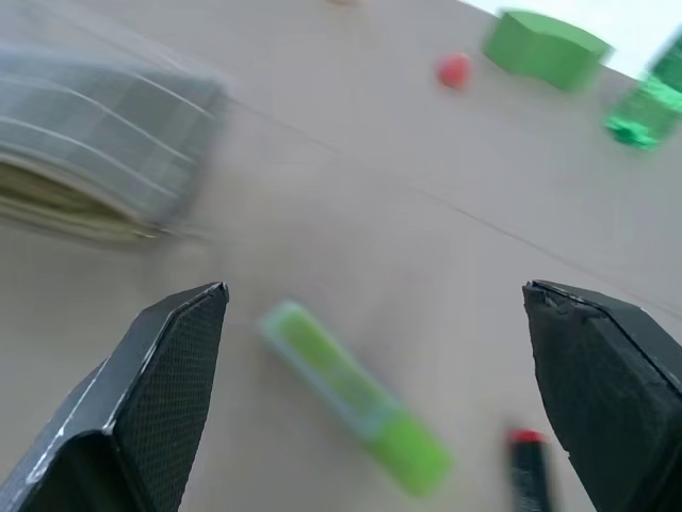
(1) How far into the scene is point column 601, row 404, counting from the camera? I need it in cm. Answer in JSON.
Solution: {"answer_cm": 6.9}
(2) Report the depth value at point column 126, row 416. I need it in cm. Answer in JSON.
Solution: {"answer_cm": 5.7}
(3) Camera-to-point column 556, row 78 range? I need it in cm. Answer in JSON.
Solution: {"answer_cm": 50.0}
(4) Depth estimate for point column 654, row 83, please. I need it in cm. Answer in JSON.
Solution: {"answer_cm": 42.1}
